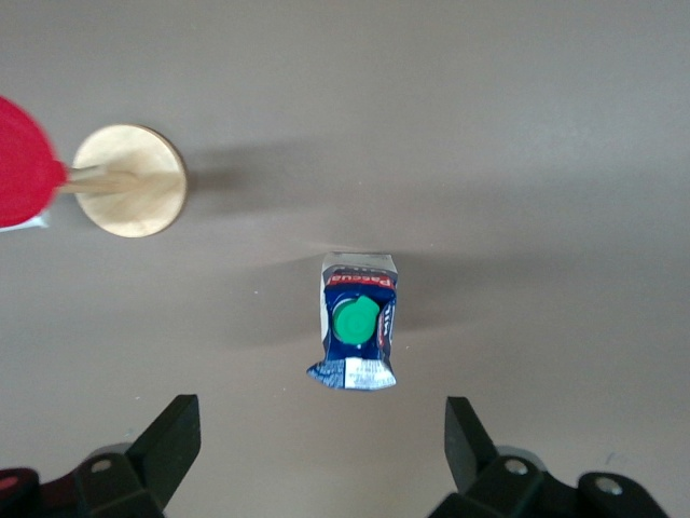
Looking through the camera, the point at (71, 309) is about 19.7 in away.
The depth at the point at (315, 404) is 20.6 in.
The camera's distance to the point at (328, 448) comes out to 21.1 in.
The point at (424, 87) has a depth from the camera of 17.9 in.
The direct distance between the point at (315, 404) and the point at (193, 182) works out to 12.0 in.
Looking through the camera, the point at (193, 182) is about 18.6 in away.
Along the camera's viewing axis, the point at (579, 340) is 20.1 in out.
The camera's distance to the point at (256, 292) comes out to 19.6 in.
